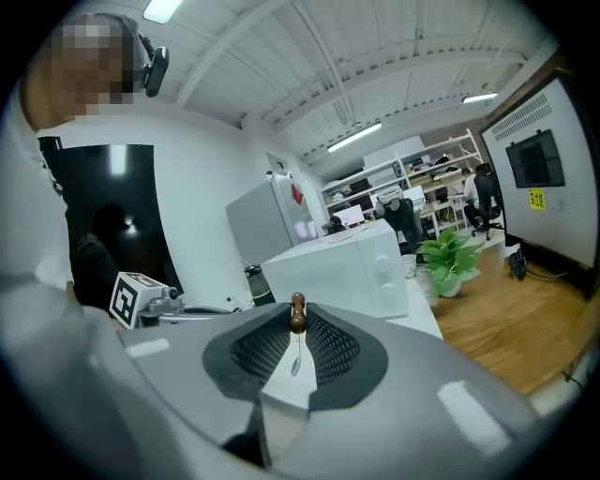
Could you work out the distance between the spoon located at (297, 314) and pixel (254, 185)? Reply in plain English.

I'd say 1.67 metres.

Can you tell how far the spoon located at (297, 314) is from the camera? Reply in plain English.

The spoon located at (297, 314) sits about 0.10 metres away.

Does the gap between the lens and pixel (254, 185) exceed 3.4 metres?

Nope.

depth of pixel (181, 179)
Reply in plain English.

About 0.86 metres.

How far is pixel (318, 245) from me, looking through this camera? Reply in plain English.

About 0.49 metres.

